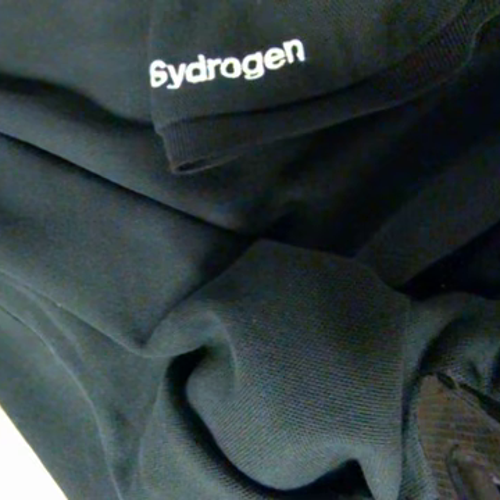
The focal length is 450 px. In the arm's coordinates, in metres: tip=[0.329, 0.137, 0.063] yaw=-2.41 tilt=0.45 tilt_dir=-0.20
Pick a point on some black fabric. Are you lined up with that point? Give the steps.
Black fabric: at (203, 318)
Spot straight below the gripper: (225, 362)
Offset right in the image ≈ -0.007 m
Offset up in the image ≈ 0.012 m
Image right, in the arm's axes = (cos(yaw), sin(yaw)) = (cos(-2.41), sin(-2.41)) = (-0.744, -0.668)
Image up, in the arm's axes = (-sin(yaw), cos(yaw)) = (0.668, -0.744)
Move = offset right · image right + offset up · image up = -0.007 · (-0.744, -0.668) + 0.012 · (0.668, -0.744) = (0.013, -0.004) m
New position = tip + move = (0.329, 0.137) + (0.013, -0.004) = (0.342, 0.133) m
Length of the move = √(0.013² + (-0.004)²) = 0.014 m
Lined up (within 0.02 m)? 0.014 < 0.02, so yes
